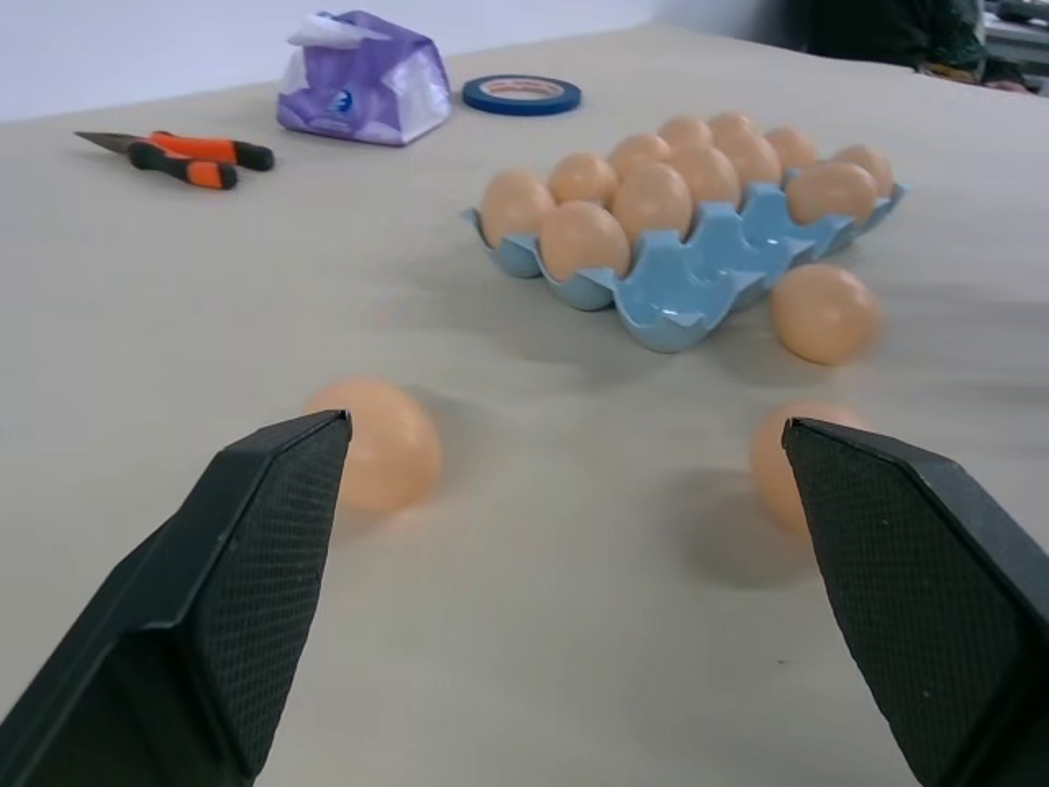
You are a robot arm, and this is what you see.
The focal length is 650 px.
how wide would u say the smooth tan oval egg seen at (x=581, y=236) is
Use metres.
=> The smooth tan oval egg seen at (x=581, y=236): about 0.038 m.
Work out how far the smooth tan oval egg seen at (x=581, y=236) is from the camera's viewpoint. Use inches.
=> Around 10.9 in.
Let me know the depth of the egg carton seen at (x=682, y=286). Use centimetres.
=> I'd say 28.1 cm.
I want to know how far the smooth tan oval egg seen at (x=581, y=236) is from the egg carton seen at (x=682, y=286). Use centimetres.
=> Close to 4.9 cm.
